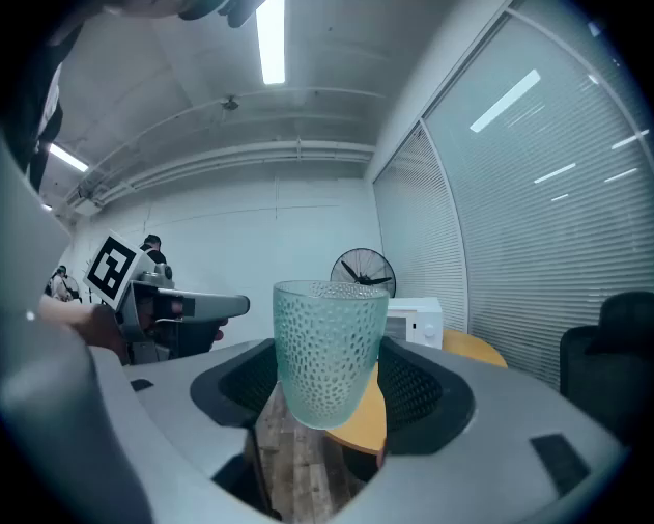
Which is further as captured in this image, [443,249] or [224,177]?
[224,177]

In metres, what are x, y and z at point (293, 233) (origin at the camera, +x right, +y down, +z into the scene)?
(-0.440, -0.373, 2.040)

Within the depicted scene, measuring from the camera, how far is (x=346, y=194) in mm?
2188

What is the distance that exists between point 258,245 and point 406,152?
1.996 meters

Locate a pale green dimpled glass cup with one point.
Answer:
(329, 351)

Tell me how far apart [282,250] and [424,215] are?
5.387 ft

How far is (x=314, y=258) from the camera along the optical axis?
2029 mm

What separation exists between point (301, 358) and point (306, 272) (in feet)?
6.365

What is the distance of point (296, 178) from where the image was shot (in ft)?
7.017

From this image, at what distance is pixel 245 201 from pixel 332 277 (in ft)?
5.315

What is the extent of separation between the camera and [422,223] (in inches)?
46.62

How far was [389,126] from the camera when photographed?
1356mm

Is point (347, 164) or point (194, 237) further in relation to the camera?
point (347, 164)

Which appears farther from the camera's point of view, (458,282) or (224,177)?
(224,177)

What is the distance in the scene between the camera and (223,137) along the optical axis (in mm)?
1783

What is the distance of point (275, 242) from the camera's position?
1999 millimetres

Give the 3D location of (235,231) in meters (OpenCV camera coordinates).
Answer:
(-1.247, -0.413, 1.951)

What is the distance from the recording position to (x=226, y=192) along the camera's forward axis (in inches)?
78.28
